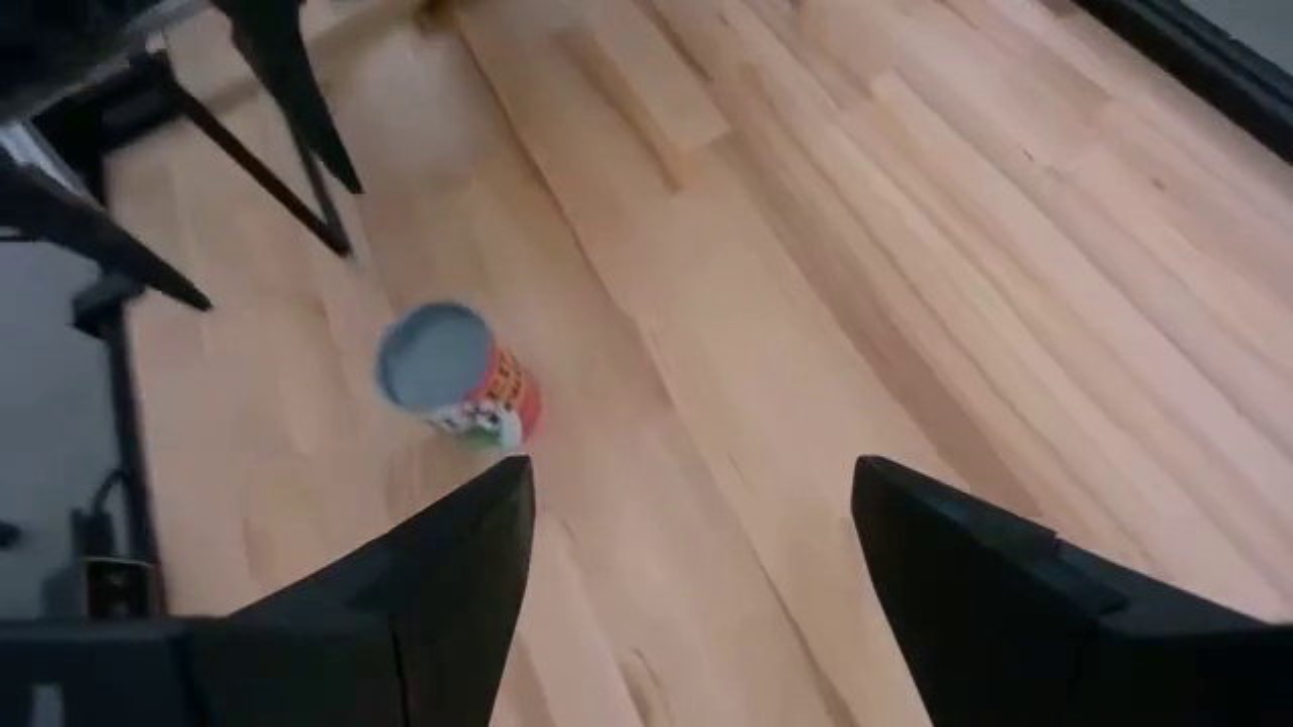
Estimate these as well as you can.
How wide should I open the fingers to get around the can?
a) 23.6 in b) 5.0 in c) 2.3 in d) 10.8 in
c) 2.3 in
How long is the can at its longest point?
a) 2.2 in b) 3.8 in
b) 3.8 in
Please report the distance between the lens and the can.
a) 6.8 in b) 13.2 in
b) 13.2 in
